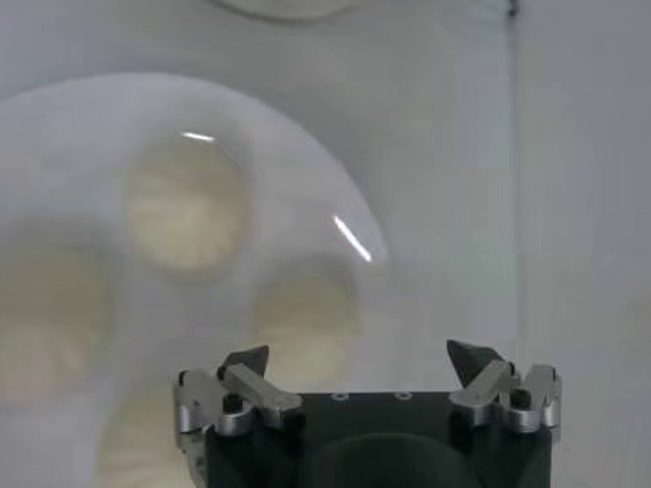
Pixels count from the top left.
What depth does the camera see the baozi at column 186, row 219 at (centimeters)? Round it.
30 centimeters

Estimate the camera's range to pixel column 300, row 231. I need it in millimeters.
331 millimeters

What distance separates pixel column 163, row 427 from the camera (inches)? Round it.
11 inches

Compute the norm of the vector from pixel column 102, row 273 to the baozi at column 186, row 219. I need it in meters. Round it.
0.06 meters

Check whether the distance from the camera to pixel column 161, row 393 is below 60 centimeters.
yes

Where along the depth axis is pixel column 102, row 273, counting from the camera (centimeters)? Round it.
27 centimeters

